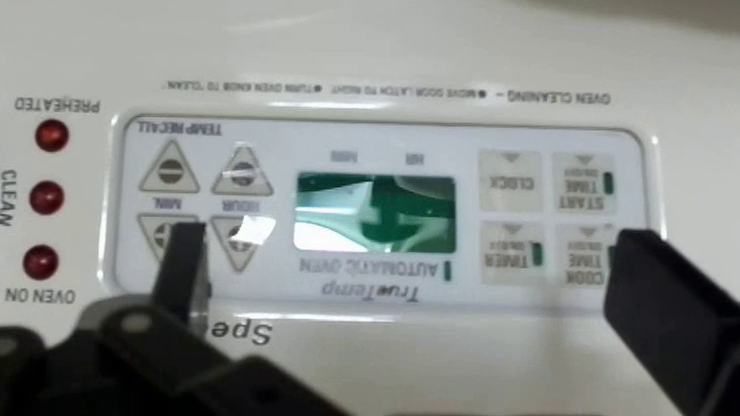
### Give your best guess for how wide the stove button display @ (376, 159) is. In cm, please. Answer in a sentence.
In reality, the stove button display @ (376, 159) is 5.4cm wide.

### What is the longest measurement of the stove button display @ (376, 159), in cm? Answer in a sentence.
End to end, the stove button display @ (376, 159) spans about 15.0cm.

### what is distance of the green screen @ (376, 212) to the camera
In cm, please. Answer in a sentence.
The depth of the green screen @ (376, 212) is 20.6cm.

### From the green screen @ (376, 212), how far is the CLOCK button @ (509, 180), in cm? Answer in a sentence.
The CLOCK button @ (509, 180) lies at a distance from the green screen @ (376, 212) of about 3.8cm.

